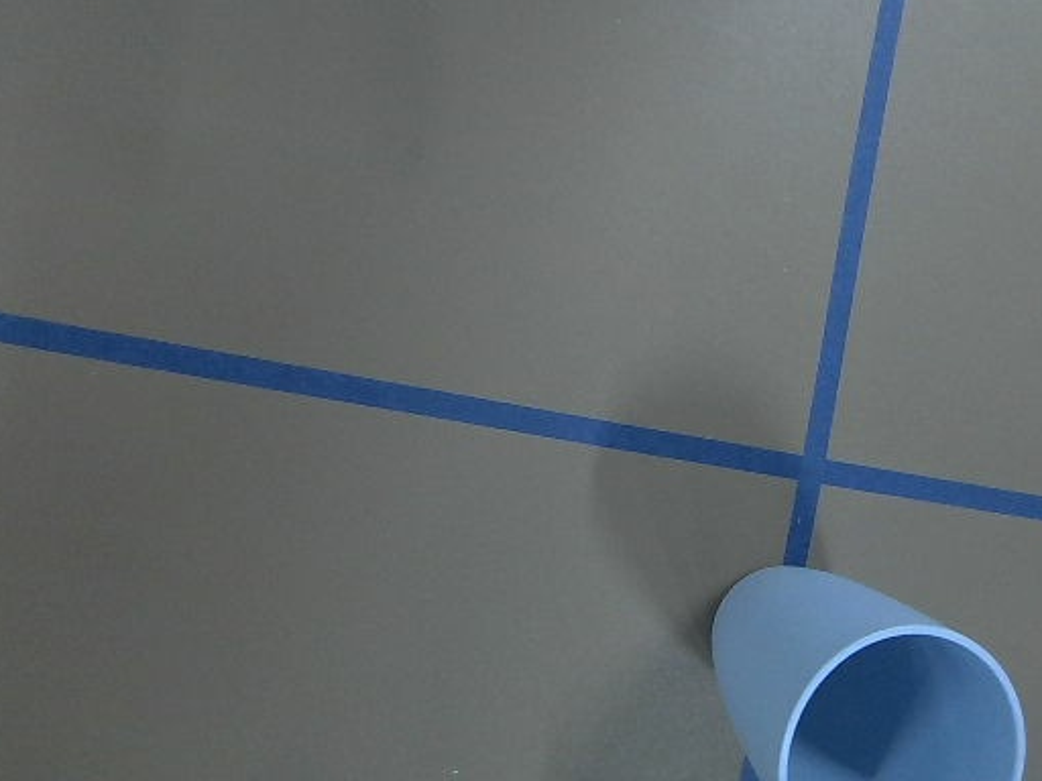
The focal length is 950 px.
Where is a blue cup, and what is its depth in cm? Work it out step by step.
Pixel: (884, 694)
Edge pixels: (717, 674), (1004, 674)
Size in the image = 1004 - 717 = 287 px
Physical size ~ 9.6 cm
Distance from the camera = focal length * physical size / size in the image = 950 * 9.6 / 287 = 31.8 cm
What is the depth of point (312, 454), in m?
0.337
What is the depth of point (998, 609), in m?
0.393
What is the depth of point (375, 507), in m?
0.342
